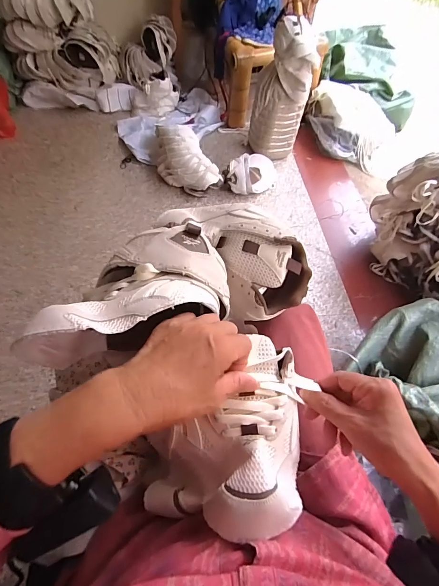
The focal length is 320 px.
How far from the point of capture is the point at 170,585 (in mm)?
205

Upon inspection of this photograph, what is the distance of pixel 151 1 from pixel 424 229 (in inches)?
72.86

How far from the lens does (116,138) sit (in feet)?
4.74

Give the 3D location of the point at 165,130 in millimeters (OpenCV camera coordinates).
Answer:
(-212, -632, 1254)

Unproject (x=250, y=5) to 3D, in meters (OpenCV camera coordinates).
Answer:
(0.138, -1.274, 1.432)

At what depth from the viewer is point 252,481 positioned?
275 mm

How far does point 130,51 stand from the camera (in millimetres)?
1586

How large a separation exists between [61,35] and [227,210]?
164.0 cm

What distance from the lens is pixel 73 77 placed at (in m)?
1.54

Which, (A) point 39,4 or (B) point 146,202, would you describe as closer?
(B) point 146,202

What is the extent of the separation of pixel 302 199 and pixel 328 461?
1.11 m

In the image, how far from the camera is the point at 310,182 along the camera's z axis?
54.09 inches

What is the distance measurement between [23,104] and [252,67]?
106.8cm

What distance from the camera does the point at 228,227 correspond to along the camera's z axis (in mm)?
418

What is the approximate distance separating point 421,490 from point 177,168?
3.827 feet

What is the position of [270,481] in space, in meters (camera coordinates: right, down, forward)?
(0.043, 0.160, 0.277)

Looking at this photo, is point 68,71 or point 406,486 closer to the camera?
point 406,486

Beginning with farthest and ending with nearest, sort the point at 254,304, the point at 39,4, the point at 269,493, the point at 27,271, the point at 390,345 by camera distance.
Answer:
1. the point at 39,4
2. the point at 27,271
3. the point at 390,345
4. the point at 254,304
5. the point at 269,493

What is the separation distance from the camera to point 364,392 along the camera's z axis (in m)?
0.32

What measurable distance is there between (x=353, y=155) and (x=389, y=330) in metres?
0.97

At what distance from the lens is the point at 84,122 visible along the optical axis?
1506mm

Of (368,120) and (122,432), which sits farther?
(368,120)

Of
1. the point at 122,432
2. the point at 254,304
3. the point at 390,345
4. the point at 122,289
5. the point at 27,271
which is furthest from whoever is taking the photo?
the point at 27,271
